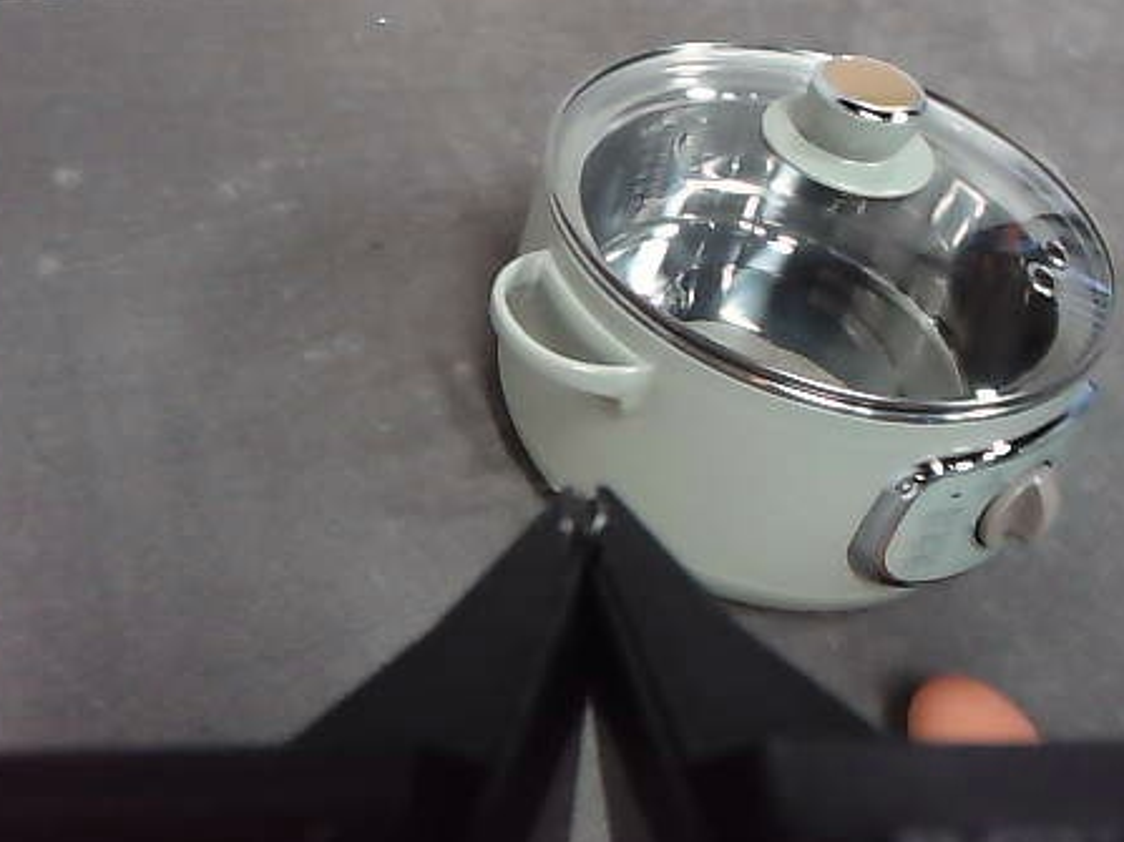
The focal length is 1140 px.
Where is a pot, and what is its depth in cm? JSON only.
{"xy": [803, 307], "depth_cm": 57.1}
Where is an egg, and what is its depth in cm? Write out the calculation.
Location: (954, 707)
Endpoints: (909, 708), (1017, 708)
Size in pixels = 1017 - 909 = 108 px
Real size ≈ 3.9 cm
Distance from the camera = focal length · real size / size in pixels = 1140 · 3.9 / 108 = 41.2 cm
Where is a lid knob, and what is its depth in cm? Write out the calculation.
Location: (848, 129)
Endpoints: (763, 126), (916, 126)
Size in pixels = 916 - 763 = 153 px
Real size ≈ 5.8 cm
Distance from the camera = focal length · real size / size in pixels = 1140 · 5.8 / 153 = 43.2 cm
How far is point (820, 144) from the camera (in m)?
0.435
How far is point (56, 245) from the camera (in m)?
0.566
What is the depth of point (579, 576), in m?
0.109
